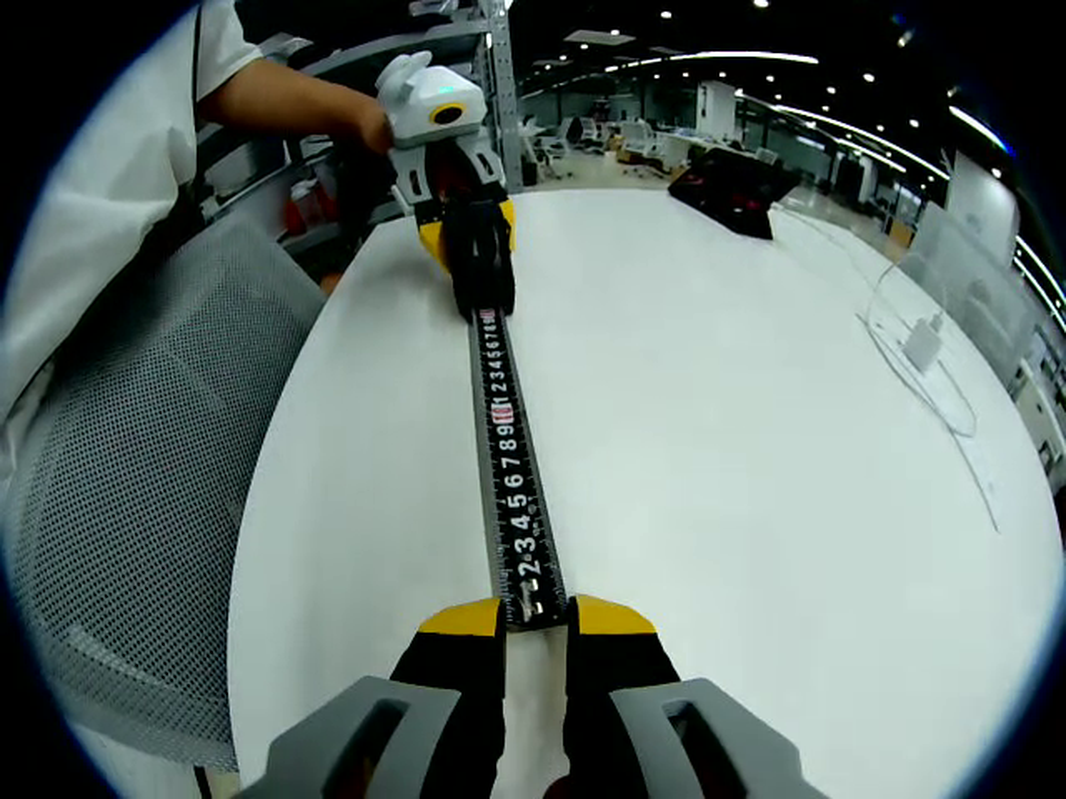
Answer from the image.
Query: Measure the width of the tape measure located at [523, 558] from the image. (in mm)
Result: Best guess: 24 millimeters.
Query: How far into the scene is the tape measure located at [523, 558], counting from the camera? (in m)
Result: 0.126 meters or so.
